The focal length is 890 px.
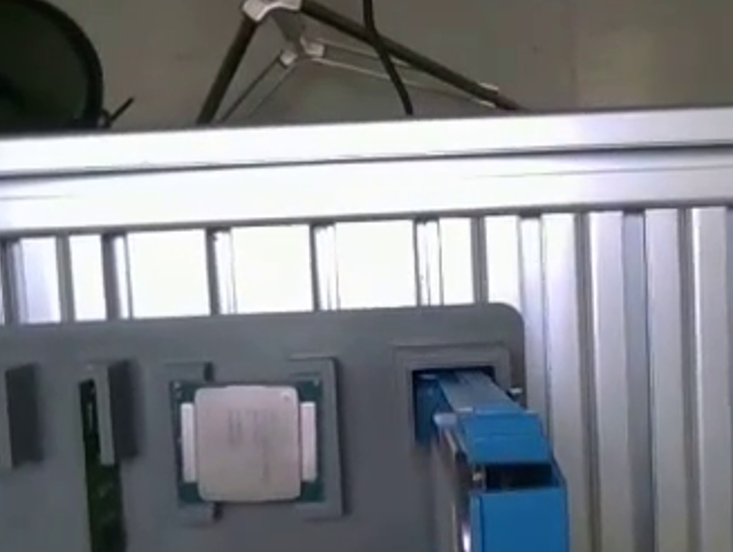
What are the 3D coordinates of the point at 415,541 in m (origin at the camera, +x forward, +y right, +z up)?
(0.324, 0.018, -0.099)

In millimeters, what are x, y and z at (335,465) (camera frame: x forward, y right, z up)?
(326, -11, -70)

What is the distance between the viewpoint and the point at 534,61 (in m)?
1.151

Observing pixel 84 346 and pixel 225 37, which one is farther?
pixel 225 37

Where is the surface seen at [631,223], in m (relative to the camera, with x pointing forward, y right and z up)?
(0.347, 0.105, 0.021)

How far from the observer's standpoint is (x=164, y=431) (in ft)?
1.097

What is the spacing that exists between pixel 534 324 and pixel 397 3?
899mm

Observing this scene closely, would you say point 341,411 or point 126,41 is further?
point 126,41

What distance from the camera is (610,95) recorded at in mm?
1144

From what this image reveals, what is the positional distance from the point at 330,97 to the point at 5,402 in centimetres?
84.0

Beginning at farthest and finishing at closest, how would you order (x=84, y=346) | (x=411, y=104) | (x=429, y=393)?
(x=411, y=104) → (x=84, y=346) → (x=429, y=393)

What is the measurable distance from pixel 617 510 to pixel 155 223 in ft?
0.693

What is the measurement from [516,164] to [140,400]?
0.170 m

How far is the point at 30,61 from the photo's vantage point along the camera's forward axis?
3.663 ft

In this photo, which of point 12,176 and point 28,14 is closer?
point 12,176

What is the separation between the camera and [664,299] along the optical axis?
34.3cm

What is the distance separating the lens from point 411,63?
1.078 m

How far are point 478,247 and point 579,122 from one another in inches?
2.50

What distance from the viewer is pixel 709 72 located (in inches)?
44.89

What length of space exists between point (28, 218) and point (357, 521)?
0.559 ft

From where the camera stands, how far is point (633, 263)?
0.345 meters

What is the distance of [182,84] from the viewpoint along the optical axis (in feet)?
3.833

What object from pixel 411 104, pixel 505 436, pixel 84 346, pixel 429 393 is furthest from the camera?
pixel 411 104
